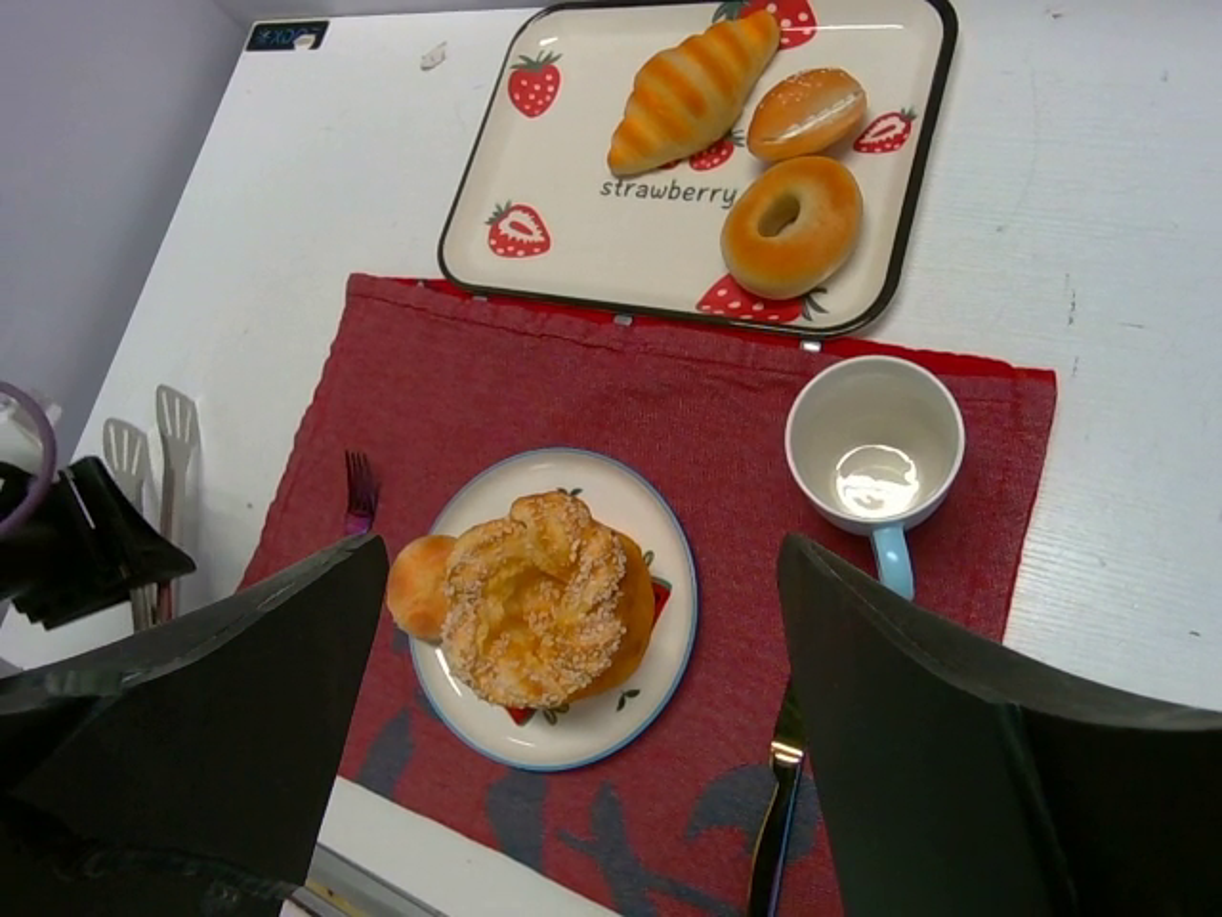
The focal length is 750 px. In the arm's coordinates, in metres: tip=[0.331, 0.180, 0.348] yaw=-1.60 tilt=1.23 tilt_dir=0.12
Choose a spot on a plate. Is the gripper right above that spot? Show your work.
Plate: at (634, 243)
Where the gripper would land: (801, 657)
Gap right in the image ≈ -0.101 m
Gap up in the image ≈ 0.299 m
Image right, in the arm's axes = (cos(yaw), sin(yaw)) = (cos(-1.60), sin(-1.60)) = (-0.029, -1.000)
Image up, in the arm's axes = (-sin(yaw), cos(yaw)) = (1.000, -0.029)
Move = gap right × image right + gap up × image up = -0.101 × (-0.029, -1.000) + 0.299 × (1.000, -0.029) = (0.302, 0.092) m
Target = tip + move = (0.331, 0.180) + (0.302, 0.092) = (0.633, 0.272) m
Length of the move = √(0.302² + 0.092²) = 0.316 m
Lined up (within 0.02 m)? 0.316 ≥ 0.02, so no
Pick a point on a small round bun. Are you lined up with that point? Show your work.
Small round bun: at (417, 606)
Where the gripper would land: (801, 657)
Gap right in the image ≈ -0.235 m
Gap up in the image ≈ 0.032 m
Image right, in the arm's axes = (cos(yaw), sin(yaw)) = (cos(-1.60), sin(-1.60)) = (-0.029, -1.000)
Image up, in the arm's axes = (-sin(yaw), cos(yaw)) = (1.000, -0.029)
Move = gap right × image right + gap up × image up = -0.235 × (-0.029, -1.000) + 0.032 × (1.000, -0.029) = (0.039, 0.234) m
Target = tip + move = (0.331, 0.180) + (0.039, 0.234) = (0.370, 0.414) m
Length of the move = √(0.039² + 0.234²) = 0.237 m
Lined up (within 0.02 m)? 0.237 ≥ 0.02, so no
